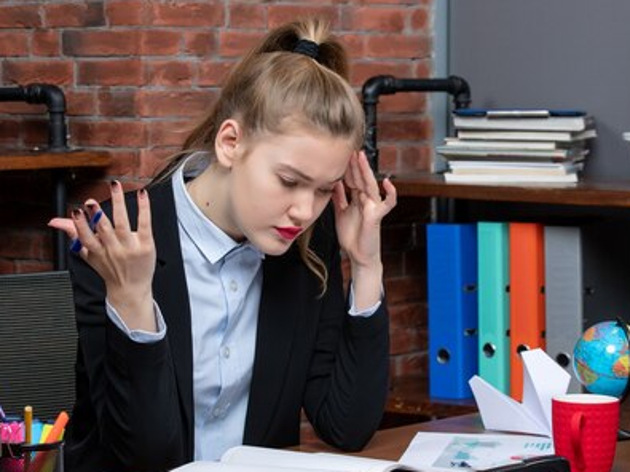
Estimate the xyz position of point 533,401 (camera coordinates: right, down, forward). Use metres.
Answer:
(0.32, 0.24, 2.41)

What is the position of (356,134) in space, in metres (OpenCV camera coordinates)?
(0.06, -0.15, 2.40)

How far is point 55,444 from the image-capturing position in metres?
1.83

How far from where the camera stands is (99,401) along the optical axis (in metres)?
2.38

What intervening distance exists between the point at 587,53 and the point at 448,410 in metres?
0.88

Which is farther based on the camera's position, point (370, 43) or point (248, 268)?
point (370, 43)

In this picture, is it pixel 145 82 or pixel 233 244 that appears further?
pixel 145 82

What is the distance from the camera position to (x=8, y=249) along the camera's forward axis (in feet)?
12.4

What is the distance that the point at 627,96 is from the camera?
3697mm

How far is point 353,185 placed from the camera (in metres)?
2.53

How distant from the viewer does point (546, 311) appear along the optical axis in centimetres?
354

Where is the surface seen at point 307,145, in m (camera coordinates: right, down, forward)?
(-0.01, -0.13, 2.34)

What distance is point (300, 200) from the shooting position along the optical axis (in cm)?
233

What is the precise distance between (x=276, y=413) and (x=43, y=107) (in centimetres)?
140

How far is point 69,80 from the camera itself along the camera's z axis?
3.60m

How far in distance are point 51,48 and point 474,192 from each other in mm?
981

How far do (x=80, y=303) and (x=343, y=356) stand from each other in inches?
16.3

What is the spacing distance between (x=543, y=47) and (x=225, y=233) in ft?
5.18

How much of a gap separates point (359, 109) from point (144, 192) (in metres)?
0.38

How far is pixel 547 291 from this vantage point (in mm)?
3528
